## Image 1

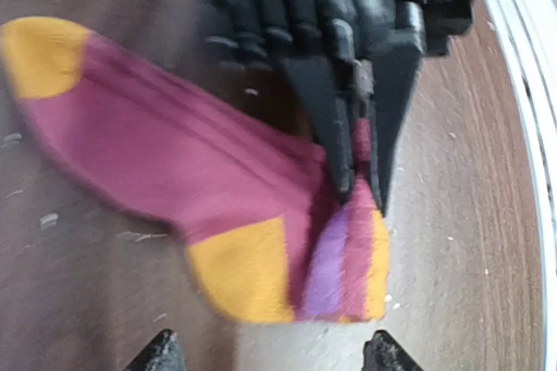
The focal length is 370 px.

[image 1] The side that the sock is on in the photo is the left.
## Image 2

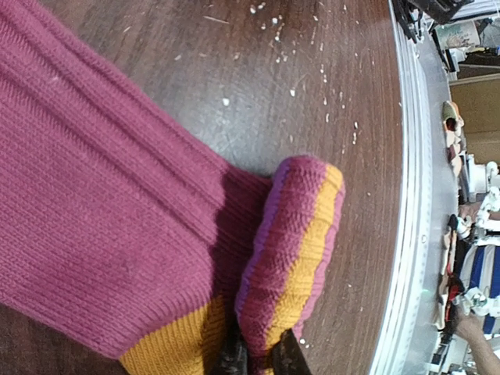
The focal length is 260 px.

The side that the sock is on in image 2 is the left.
